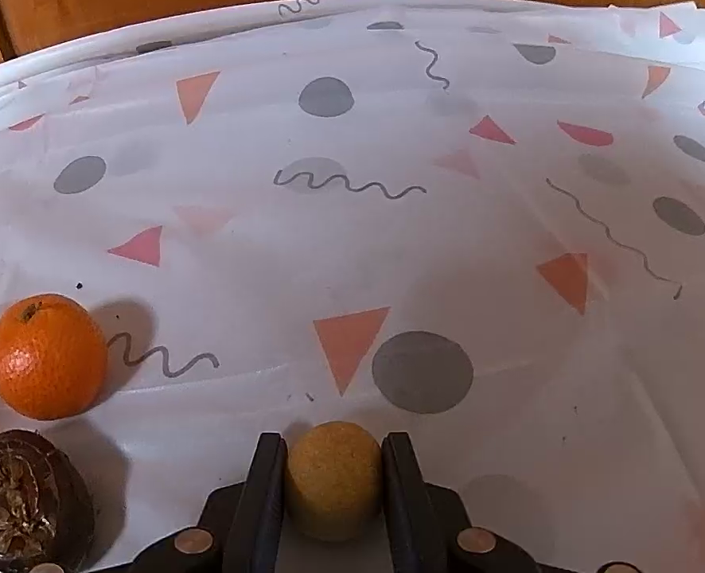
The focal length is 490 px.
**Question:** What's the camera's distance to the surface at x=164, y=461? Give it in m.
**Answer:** 0.121 meters.

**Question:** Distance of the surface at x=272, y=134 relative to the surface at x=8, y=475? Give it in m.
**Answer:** Roughly 0.197 meters in a straight line.

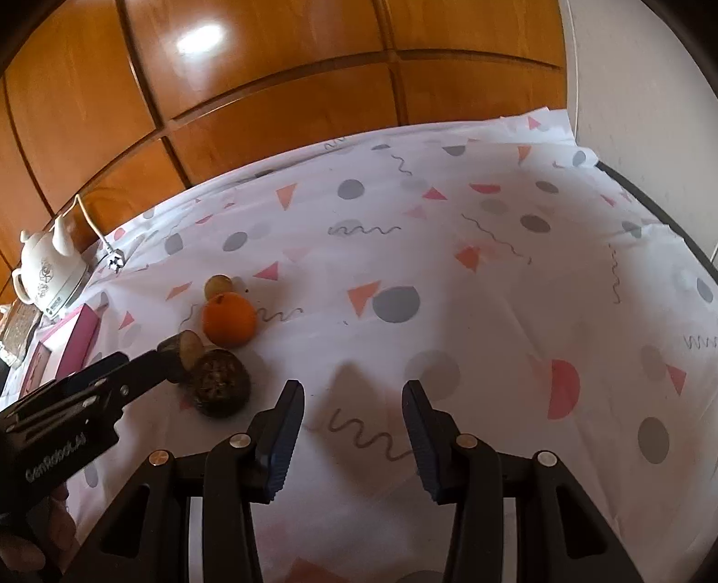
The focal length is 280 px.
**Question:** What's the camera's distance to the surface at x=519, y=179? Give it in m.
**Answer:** 0.281 meters.

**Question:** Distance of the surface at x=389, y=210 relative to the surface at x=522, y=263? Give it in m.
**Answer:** Roughly 0.135 meters in a straight line.

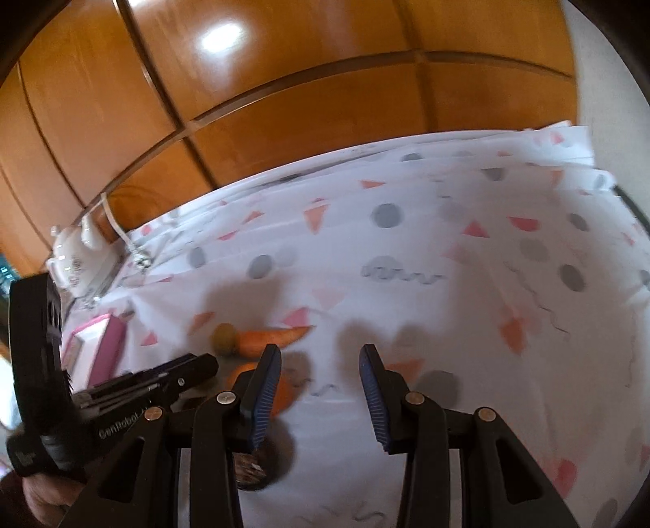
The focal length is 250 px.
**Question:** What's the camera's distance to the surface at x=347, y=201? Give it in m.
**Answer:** 0.242 meters.

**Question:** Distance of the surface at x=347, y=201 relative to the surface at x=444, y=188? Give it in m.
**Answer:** Roughly 0.102 meters in a straight line.

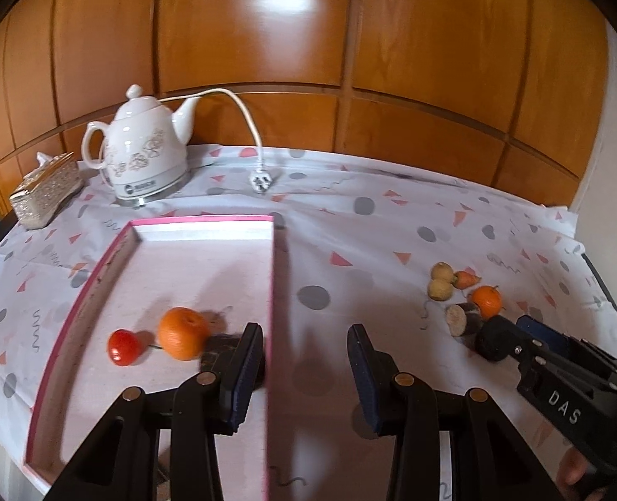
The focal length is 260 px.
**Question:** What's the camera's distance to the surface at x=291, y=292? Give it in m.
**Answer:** 0.231 meters.

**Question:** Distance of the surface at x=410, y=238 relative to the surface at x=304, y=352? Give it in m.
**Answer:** Roughly 0.217 meters in a straight line.

